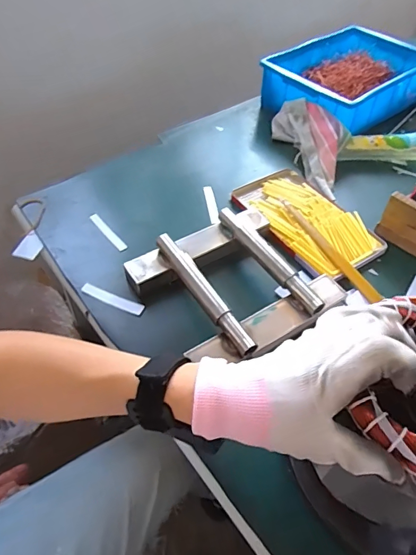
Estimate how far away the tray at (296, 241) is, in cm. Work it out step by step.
Edge pixels: (261, 177), (361, 267)
Actual size ~ 18.8 cm
Size in pixels = sqrt((361 - 261)**2 + (267 - 177)**2) = 135 px
Focal length ~ 420 px
Depth = focal length * actual size / size in pixels = 420 * 18.8 / 135 = 58.5 cm
